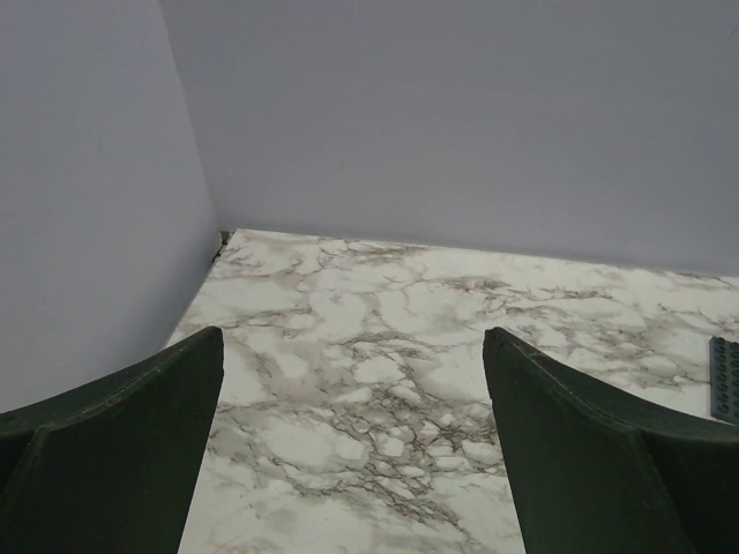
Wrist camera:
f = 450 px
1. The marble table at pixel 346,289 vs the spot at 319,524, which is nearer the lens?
That's the spot at 319,524.
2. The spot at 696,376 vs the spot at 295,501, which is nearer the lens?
That's the spot at 295,501.
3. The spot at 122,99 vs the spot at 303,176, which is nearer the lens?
That's the spot at 122,99.
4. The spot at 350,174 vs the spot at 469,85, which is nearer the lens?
That's the spot at 469,85.
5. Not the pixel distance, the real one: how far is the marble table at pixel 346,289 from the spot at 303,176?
18.5 cm or so.
